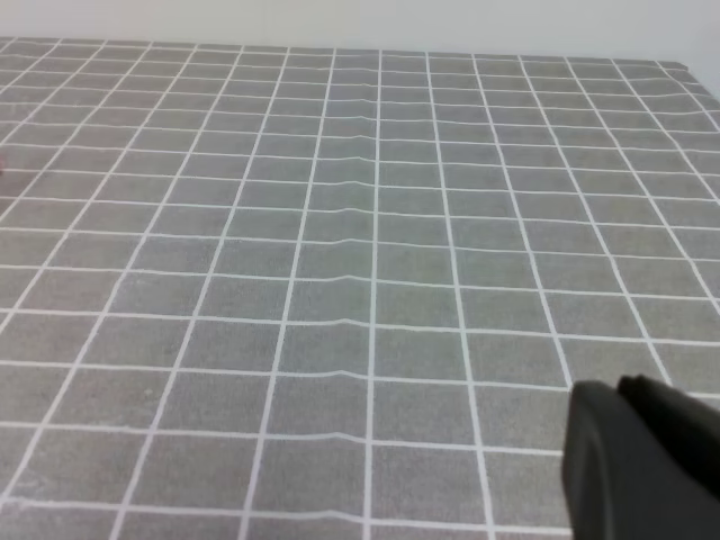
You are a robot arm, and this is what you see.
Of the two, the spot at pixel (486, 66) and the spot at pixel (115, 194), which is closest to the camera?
spot at pixel (115, 194)
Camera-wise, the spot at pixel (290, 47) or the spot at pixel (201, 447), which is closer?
spot at pixel (201, 447)
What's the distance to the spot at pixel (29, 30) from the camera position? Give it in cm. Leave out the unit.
80.7
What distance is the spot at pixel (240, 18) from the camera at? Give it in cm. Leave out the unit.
78.4
